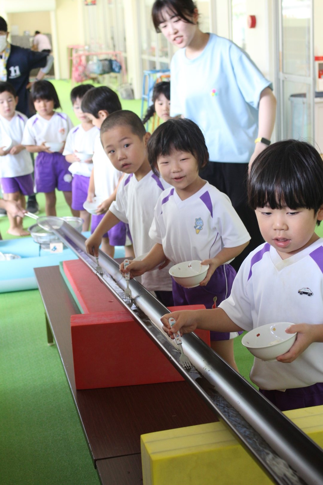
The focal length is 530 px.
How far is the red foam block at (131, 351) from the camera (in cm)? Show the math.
Opposite edges: (74, 379), (183, 379)
Physical size ≈ 29.2 cm
Apparent size = 183 - 74 = 109 px
Depth = focal length * physical size / apparent size = 530 * 29.2 / 109 = 142.0 cm
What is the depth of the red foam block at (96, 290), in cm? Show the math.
Opposite edges: (64, 261), (104, 312)
Physical size ≈ 24.1 cm
Apparent size = sqrt((104 - 64)^2 + (312 - 261)^2) = 65 px
Depth = focal length * physical size / apparent size = 530 * 24.1 / 65 = 196.5 cm
